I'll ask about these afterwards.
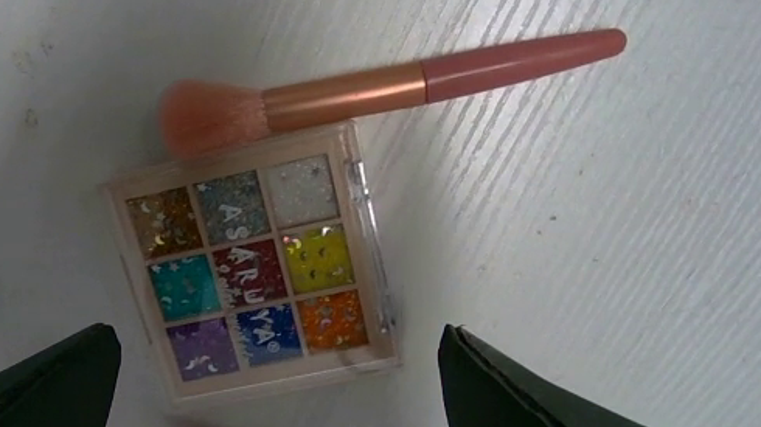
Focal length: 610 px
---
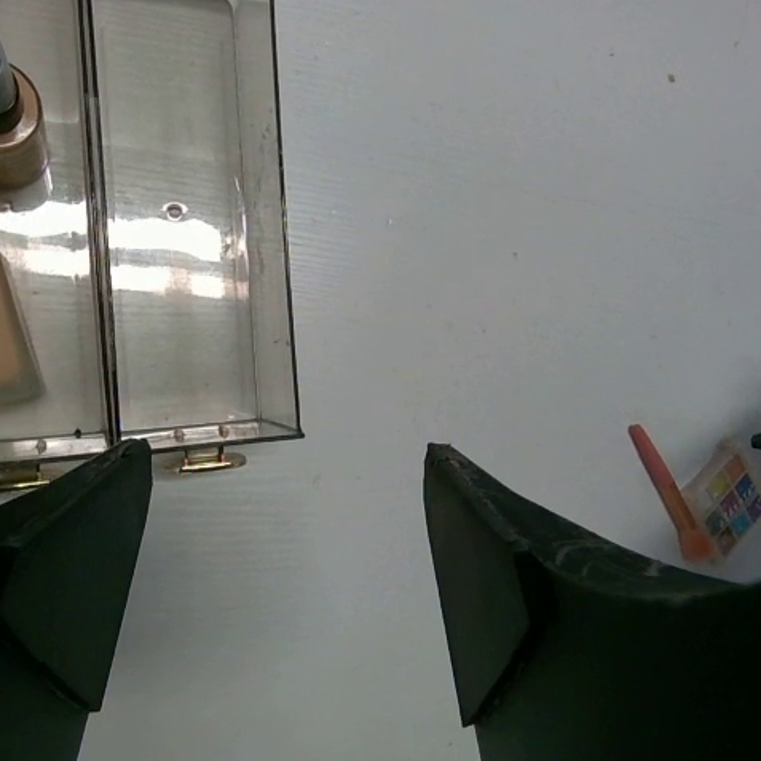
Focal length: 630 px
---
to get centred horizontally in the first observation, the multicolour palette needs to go right.
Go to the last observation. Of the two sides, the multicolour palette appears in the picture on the right.
